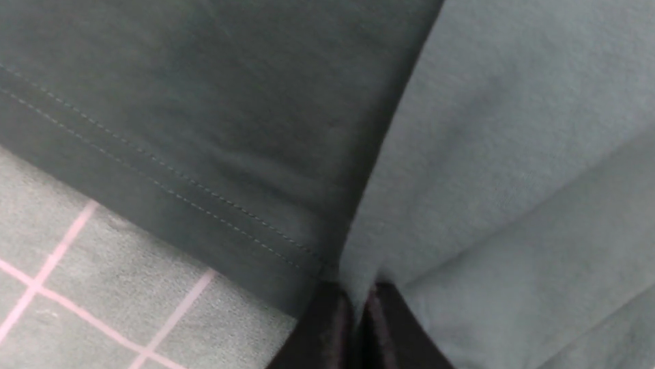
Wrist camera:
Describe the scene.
Dark grey-green fabric lies on a grey surface marked with pink lines. A dark gripper at the bottom edge is at a fold of the cloth. The left part of the fabric ends in a hem with two rows of stitching.
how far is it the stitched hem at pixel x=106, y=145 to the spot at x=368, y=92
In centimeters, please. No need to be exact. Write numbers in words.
Seven centimetres.
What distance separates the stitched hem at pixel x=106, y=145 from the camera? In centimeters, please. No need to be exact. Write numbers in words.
Seventeen centimetres.
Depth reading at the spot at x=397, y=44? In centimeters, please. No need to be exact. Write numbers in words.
Sixteen centimetres.
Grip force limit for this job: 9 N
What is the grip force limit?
9 N
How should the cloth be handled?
Pinch it gently and move slowly.
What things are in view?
Dark grey-green fabric, a grey surface with pink lines, and dark gripper tips.
